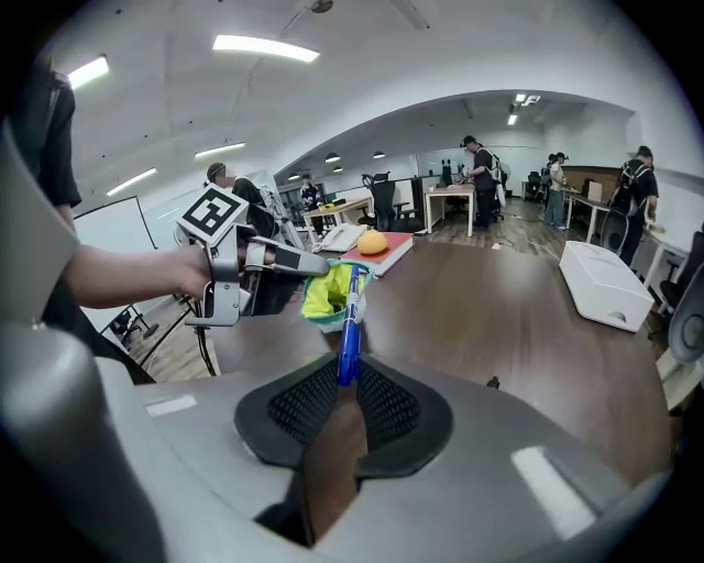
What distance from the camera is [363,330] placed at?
335mm

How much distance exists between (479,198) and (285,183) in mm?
5333

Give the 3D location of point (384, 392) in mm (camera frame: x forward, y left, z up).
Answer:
(76, -18, -62)

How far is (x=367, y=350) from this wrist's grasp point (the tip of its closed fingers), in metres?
0.20

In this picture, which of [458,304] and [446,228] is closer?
[458,304]

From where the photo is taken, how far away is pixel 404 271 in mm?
505

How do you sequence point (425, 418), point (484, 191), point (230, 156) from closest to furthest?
point (425, 418) → point (484, 191) → point (230, 156)

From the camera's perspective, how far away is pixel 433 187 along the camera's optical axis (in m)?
2.70

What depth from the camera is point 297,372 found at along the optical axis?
79 millimetres

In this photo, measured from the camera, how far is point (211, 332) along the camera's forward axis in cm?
42.5

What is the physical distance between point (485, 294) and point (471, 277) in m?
0.08

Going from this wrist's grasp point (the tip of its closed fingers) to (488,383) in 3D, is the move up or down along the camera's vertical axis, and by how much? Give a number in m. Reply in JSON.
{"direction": "down", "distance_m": 0.106}

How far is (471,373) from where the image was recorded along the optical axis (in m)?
0.20

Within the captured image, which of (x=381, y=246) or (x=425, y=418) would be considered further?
(x=381, y=246)

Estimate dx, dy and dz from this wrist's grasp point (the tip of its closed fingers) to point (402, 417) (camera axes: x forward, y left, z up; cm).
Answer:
(-4.6, -3.1, -1.3)

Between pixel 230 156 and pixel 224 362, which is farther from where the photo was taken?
pixel 230 156

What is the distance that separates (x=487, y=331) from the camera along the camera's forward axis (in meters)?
0.25

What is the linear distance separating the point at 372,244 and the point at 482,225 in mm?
3360

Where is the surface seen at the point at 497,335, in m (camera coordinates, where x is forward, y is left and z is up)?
(0.235, -0.269, -0.112)

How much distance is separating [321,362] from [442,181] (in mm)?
4129

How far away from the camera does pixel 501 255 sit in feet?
1.48

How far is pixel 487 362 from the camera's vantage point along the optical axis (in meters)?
0.20

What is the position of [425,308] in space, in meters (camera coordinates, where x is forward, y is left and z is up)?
(0.348, -0.166, -0.075)

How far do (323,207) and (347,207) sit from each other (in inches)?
20.87

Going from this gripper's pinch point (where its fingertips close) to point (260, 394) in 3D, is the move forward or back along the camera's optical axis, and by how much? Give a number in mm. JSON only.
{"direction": "back", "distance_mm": 51}

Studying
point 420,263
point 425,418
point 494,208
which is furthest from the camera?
point 494,208

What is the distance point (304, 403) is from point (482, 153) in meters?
3.50
